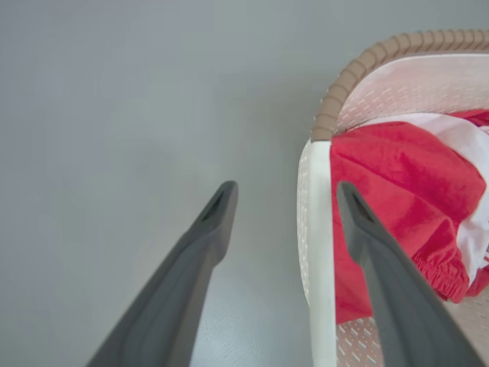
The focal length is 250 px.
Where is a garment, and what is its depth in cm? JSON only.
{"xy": [434, 167], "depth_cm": 17.3}
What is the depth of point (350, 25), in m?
0.27
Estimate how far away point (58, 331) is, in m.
0.24
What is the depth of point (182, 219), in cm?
25.2
